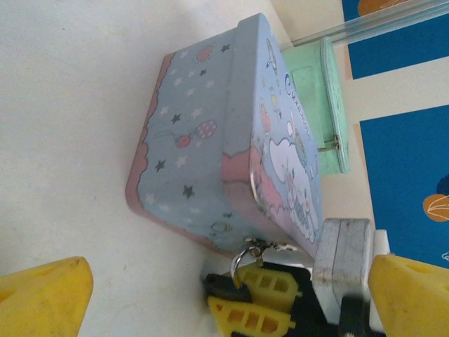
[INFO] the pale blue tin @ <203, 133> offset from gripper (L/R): 1.3 cm to the left
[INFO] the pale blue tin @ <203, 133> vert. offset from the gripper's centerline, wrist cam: 2.5 cm up
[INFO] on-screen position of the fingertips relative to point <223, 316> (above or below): above
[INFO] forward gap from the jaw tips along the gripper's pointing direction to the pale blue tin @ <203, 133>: 6.6 cm
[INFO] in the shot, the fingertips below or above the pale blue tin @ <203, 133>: below
